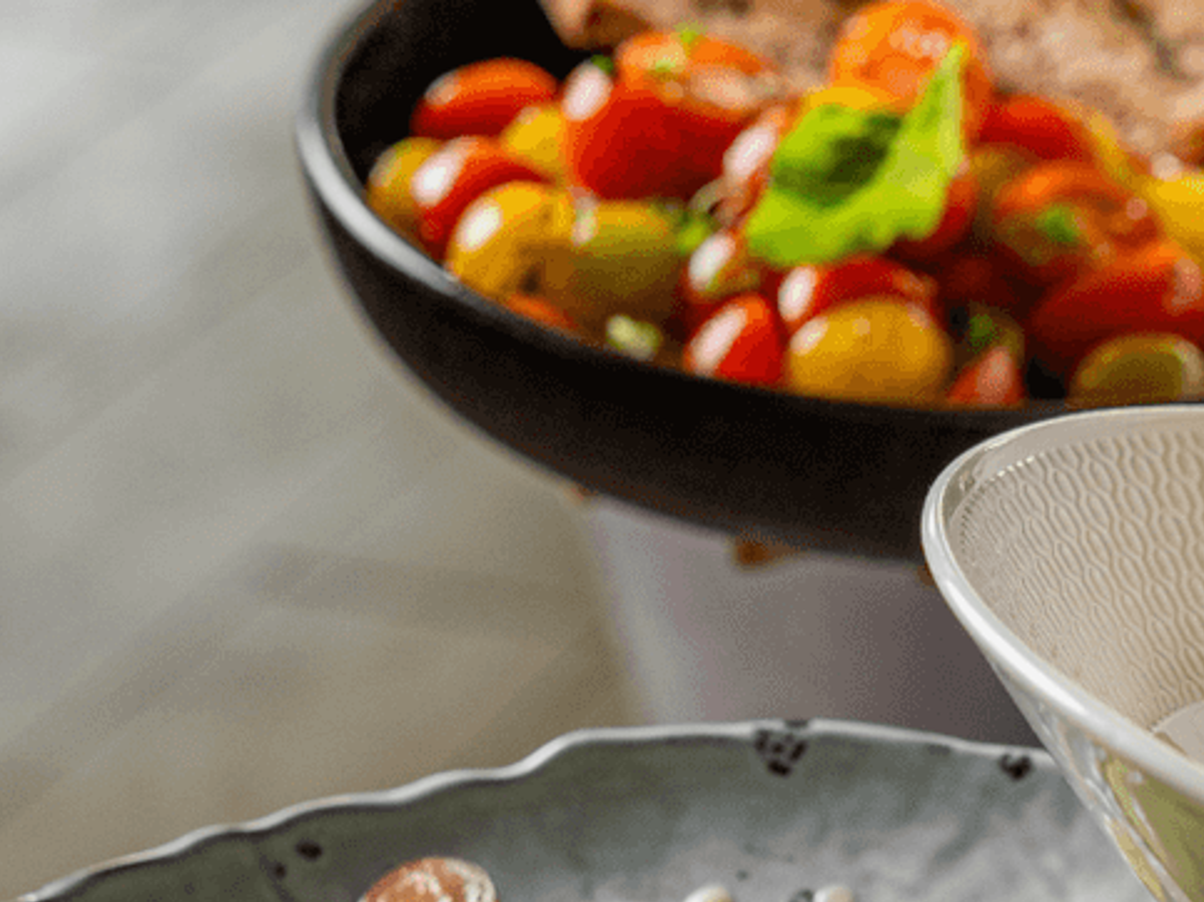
Q1. Not the pixel distance, the real one: how far is the yellow cherry tomato @ (868,355) from the green basil leaf @ (861,175)? Roughly is fine. Write numbers in words.
A1. thirty-six millimetres

Q2. Teleop here, how wide is the green basil leaf @ (861,175) so I can set the jaws? Roughly is fine. Write numbers in words.
A2. twenty-six millimetres

Q3. Okay, and how long is the yellow cherry tomato @ (868,355)? Roughly is fine. Write numbers in words.
A3. twenty-six millimetres

